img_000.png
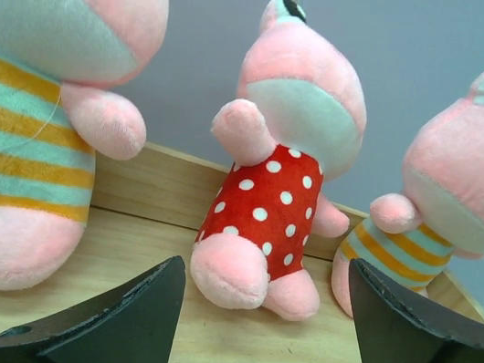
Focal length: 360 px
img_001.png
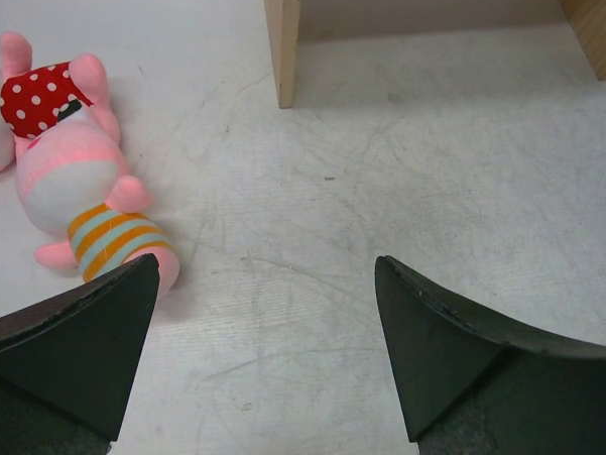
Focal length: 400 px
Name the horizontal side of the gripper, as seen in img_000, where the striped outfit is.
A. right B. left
A
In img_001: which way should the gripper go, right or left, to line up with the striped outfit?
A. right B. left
B
